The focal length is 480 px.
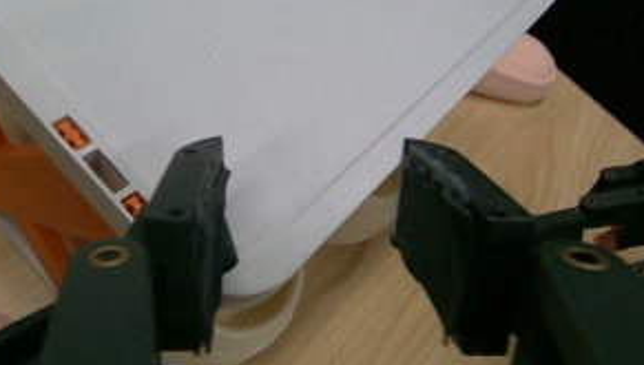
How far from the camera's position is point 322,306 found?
304mm

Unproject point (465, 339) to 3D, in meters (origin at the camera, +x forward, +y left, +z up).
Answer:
(0.083, -0.023, -0.026)

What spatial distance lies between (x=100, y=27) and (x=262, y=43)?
50 mm

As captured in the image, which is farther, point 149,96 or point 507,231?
point 149,96

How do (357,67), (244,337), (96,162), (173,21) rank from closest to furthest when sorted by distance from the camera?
(96,162), (173,21), (357,67), (244,337)

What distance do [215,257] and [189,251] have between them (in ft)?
0.053

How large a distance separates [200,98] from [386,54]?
7.4 cm

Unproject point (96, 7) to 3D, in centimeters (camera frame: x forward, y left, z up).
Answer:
(13.5, 6.8, 5.2)

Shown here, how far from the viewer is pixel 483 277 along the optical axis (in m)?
0.079

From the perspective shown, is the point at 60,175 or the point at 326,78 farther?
the point at 326,78

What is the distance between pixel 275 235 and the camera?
0.401 ft

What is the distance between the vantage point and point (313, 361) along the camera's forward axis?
11.22 inches

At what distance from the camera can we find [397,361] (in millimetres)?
307

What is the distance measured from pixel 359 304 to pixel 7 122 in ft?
0.759

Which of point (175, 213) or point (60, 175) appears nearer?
point (175, 213)

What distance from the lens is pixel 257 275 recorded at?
4.38 inches

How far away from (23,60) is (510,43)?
18.1 cm

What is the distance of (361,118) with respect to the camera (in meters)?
0.155

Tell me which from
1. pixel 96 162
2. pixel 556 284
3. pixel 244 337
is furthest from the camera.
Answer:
pixel 244 337

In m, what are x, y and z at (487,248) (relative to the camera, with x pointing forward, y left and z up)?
(0.077, -0.025, -0.010)

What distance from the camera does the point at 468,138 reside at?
1.440 ft

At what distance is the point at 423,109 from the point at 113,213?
0.105 m

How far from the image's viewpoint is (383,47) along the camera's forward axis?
0.177 m
